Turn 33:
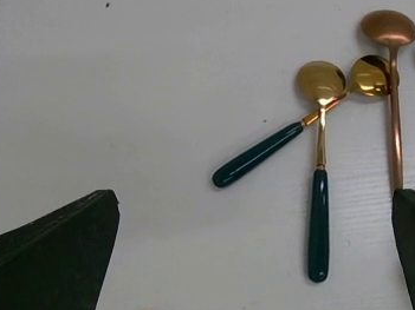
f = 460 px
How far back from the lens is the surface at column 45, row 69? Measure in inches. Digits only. 16.2
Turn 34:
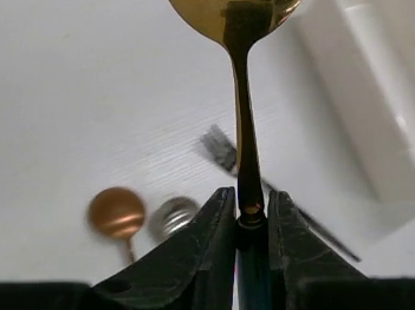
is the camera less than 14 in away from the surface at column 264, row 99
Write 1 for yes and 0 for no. 0
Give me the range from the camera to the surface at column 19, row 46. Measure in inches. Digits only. 17.7
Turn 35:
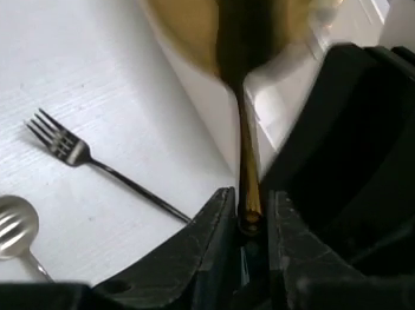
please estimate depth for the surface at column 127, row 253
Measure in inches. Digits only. 17.4
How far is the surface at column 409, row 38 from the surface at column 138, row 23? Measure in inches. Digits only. 15.4
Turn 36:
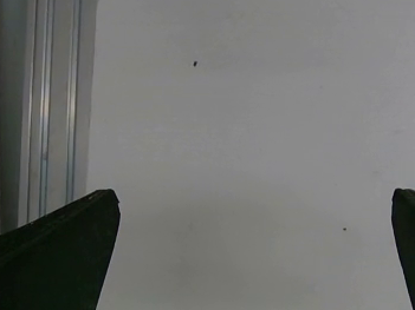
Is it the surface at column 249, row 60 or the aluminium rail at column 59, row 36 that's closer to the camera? surface at column 249, row 60
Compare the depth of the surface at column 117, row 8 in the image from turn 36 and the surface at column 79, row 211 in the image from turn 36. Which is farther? surface at column 117, row 8 in the image from turn 36
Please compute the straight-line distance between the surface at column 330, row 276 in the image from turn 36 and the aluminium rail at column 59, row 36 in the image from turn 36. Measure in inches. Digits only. 12.9
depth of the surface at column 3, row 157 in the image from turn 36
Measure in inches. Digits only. 20.5
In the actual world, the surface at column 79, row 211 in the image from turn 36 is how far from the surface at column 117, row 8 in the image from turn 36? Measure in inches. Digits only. 12.7
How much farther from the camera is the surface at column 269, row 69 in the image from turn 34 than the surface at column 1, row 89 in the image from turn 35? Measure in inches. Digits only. 3.7
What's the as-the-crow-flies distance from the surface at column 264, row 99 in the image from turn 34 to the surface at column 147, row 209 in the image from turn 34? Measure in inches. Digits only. 6.8
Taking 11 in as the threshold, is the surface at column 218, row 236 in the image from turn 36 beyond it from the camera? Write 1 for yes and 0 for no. 1
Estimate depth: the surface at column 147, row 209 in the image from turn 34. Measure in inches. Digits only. 17.5
